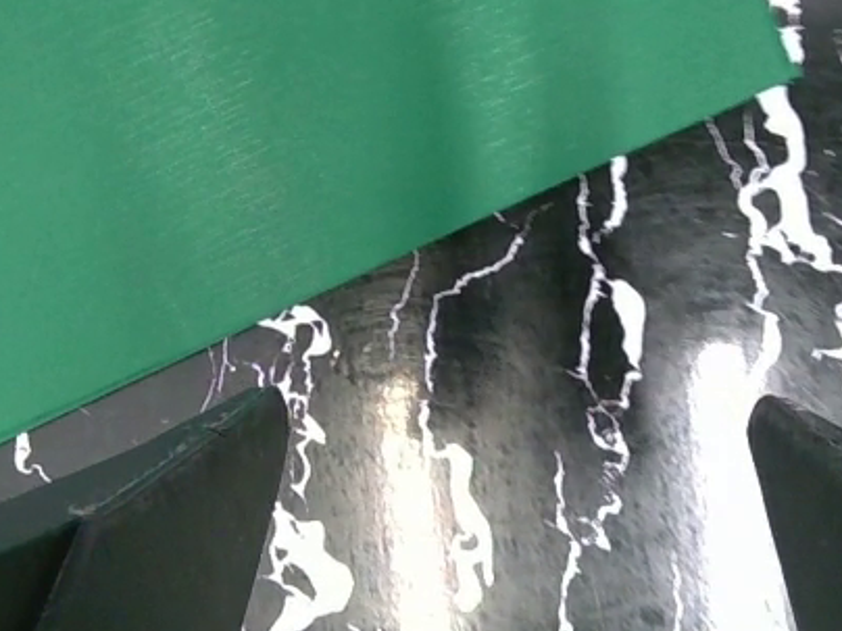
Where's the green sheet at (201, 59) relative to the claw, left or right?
left
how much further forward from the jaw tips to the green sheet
roughly 13.5 cm
